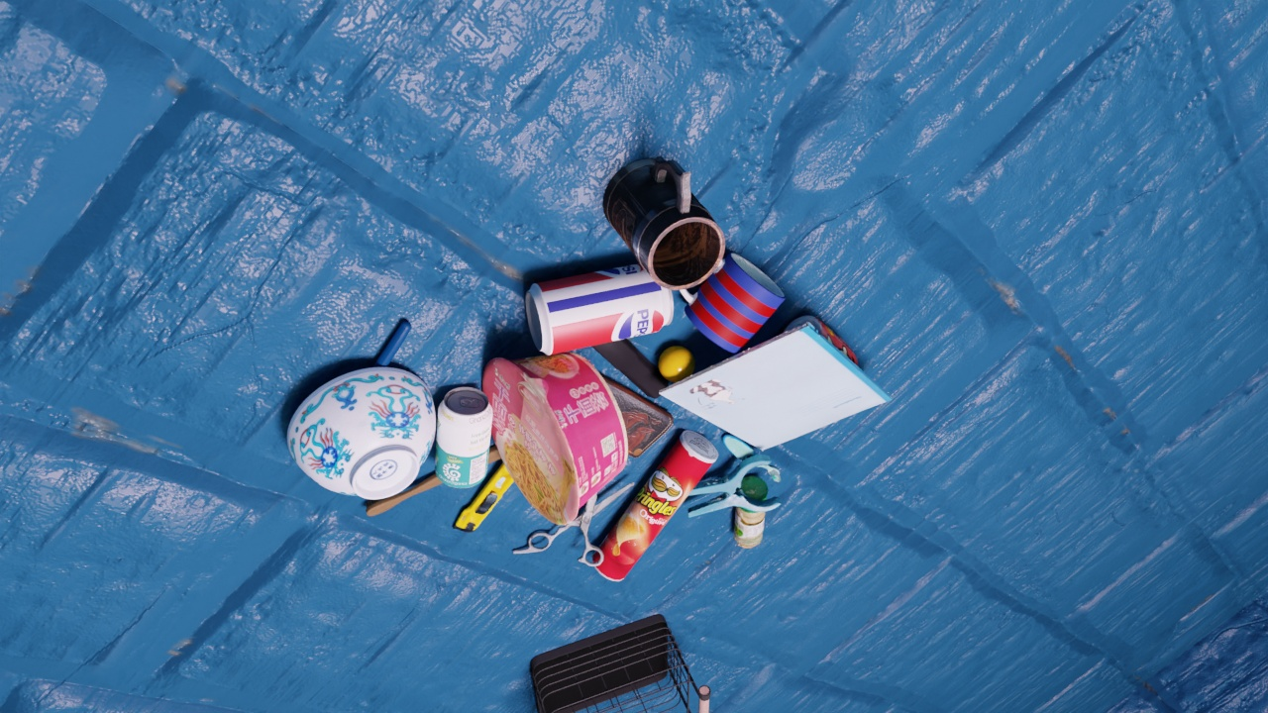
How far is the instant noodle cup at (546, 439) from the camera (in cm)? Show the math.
Edges: (555, 354), (555, 524)
Actual size across the view ≈ 17.0 cm
Apparent size = 524 - 354 = 170 px
Focal length ≈ 910 px
Depth = focal length × actual size / apparent size = 910 × 17.0 / 170 = 91.0 cm
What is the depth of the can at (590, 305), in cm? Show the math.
Edges: (527, 321), (673, 294)
Actual size across the view ≈ 14.5 cm
Apparent size = √((673 - 527)² + (321 - 294)²) = 148 px
Depth = focal length × actual size / apparent size = 910 × 14.5 / 148 = 89.2 cm
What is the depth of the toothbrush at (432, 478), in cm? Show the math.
Edges: (366, 512), (497, 452)
Actual size across the view ≈ 15.7 cm
Apparent size = √((497 - 366)² + (512 - 452)²) = 144 px
Depth = focal length × actual size / apparent size = 910 × 15.7 / 144 = 99.2 cm
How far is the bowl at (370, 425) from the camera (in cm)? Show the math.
Edges: (286, 434), (435, 434)
Actual size across the view ≈ 14.4 cm
Apparent size = 435 - 286 = 149 px
Depth = focal length × actual size / apparent size = 910 × 14.4 / 149 = 87.9 cm
